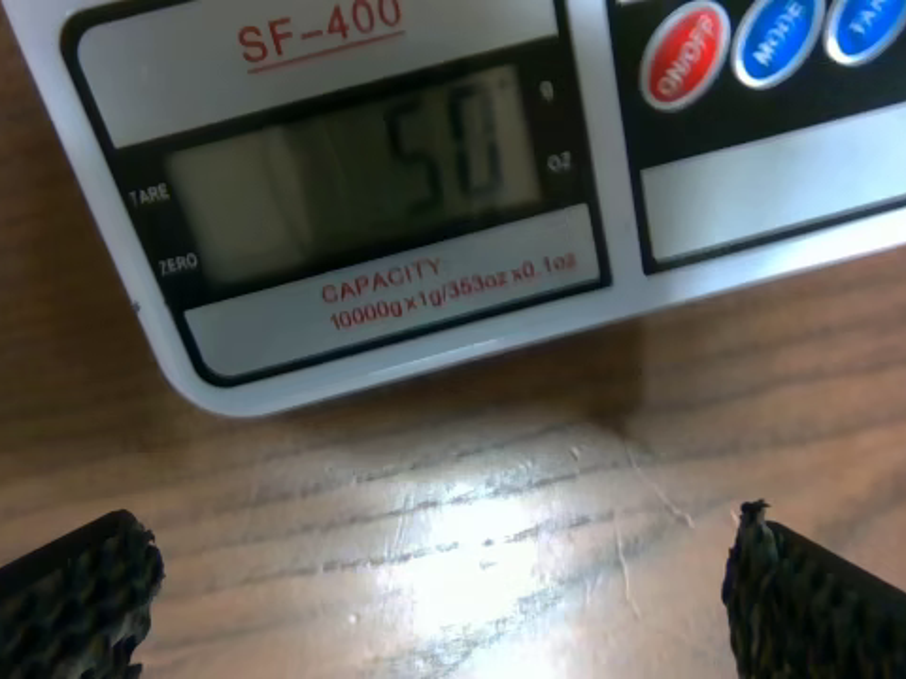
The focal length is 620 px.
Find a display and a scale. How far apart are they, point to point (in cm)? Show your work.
Display: pixel (365, 178), depth ≈ 9.1 cm
Scale: pixel (412, 185), depth ≈ 9.2 cm
Gap across the image ≈ 0.7 cm
Depth gap = 9.2 - 9.1 = 0.1 cm
Distance = sqrt(gap across the image^2 + depth gap^2) = sqrt(0.7^2 + 0.1^2) = 0.7 cm
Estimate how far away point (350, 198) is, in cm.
9.2
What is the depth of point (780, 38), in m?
0.091
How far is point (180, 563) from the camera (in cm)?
12.2
